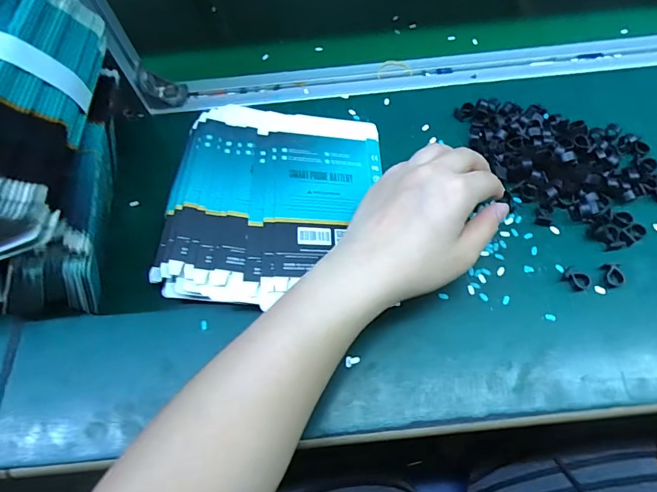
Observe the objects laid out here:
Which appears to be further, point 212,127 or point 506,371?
point 212,127

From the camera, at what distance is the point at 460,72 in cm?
40.0

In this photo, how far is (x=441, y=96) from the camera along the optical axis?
1.272 feet

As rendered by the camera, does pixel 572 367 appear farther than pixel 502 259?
No

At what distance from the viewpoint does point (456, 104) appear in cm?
38.0

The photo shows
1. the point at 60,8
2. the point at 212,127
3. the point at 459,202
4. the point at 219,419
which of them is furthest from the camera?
the point at 212,127

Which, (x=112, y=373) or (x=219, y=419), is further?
(x=112, y=373)

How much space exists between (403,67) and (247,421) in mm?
348

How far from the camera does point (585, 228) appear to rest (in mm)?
314

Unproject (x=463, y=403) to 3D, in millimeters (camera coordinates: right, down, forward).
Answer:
(89, 103, 267)

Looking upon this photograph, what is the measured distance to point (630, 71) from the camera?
39.3 cm

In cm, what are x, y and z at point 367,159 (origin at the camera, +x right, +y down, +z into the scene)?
(3.4, -7.5, 35.6)

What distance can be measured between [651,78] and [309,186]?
35.3 centimetres

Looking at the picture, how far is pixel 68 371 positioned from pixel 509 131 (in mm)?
386

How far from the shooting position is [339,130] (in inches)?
14.36

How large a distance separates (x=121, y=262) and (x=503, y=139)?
0.316 meters

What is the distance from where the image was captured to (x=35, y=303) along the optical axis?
0.301m

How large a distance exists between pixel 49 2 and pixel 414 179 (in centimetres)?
26.1

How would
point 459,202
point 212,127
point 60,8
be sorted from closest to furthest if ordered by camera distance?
point 459,202, point 60,8, point 212,127

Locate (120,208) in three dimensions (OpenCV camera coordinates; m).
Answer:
(-0.169, -0.031, 0.349)

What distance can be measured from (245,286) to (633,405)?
0.267m

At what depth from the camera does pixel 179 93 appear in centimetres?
41.2

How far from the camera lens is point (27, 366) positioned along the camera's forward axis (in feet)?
1.021
